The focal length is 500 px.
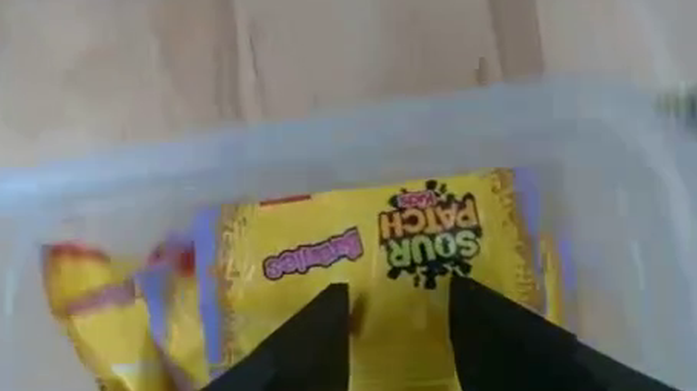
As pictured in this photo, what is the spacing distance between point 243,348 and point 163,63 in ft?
0.460

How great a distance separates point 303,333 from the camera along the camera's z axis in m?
0.076

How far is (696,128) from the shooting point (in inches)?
5.90

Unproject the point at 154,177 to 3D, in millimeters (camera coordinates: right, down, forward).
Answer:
(-78, -7, 200)

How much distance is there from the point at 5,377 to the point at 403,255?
190 mm

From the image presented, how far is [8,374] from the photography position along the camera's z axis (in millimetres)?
201

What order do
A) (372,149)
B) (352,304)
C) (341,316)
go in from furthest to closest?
1. (372,149)
2. (352,304)
3. (341,316)

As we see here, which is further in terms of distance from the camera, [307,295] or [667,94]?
[667,94]

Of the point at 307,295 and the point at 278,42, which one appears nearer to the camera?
the point at 307,295

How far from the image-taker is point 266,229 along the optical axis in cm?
11.7

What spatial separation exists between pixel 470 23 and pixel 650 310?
0.110 meters

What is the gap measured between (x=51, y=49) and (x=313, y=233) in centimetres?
18.2

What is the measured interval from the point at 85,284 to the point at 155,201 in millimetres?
63

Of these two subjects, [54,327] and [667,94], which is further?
[54,327]

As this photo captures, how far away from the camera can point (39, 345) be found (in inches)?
7.87

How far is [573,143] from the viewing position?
0.522 ft

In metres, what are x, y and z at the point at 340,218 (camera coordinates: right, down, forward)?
(-0.002, 0.005, 0.114)

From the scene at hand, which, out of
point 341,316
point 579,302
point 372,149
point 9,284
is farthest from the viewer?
point 9,284

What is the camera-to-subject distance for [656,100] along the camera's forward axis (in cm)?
15.4

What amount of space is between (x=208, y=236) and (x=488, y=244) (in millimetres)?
66

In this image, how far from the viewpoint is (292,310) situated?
112mm

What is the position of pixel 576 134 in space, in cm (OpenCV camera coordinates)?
(7.3, -2.0, 15.9)

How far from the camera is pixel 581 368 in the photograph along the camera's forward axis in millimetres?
64
